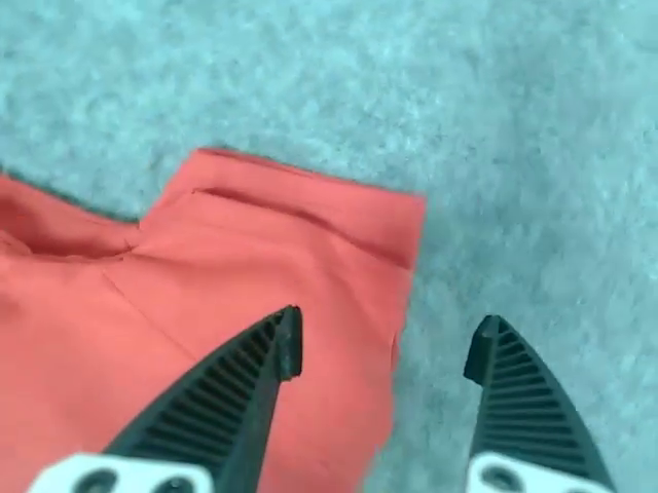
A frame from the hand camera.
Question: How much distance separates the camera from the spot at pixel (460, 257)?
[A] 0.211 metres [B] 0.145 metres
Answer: [A] 0.211 metres

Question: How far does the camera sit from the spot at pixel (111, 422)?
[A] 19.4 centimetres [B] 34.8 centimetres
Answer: [A] 19.4 centimetres

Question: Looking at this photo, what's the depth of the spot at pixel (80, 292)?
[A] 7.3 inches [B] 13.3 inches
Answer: [A] 7.3 inches

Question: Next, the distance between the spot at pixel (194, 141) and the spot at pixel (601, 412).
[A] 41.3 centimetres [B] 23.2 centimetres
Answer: [B] 23.2 centimetres

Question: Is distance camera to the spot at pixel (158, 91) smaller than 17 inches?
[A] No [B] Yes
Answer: [B] Yes

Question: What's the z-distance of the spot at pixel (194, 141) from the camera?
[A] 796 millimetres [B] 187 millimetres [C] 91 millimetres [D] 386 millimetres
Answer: [B] 187 millimetres

